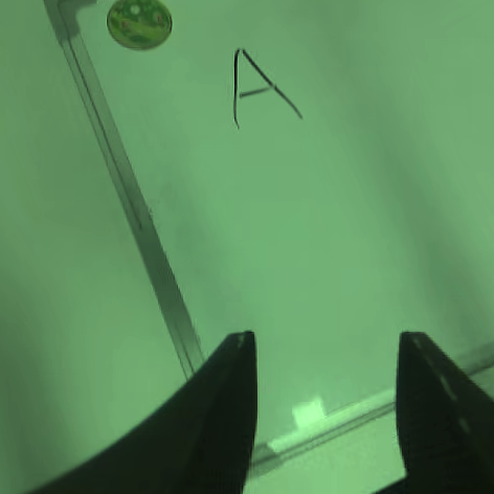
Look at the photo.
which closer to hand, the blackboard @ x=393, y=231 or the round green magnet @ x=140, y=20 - the blackboard
